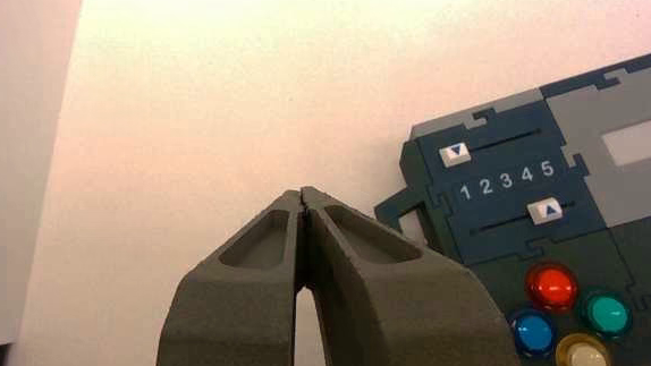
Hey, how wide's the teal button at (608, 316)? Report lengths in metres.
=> 0.025 m
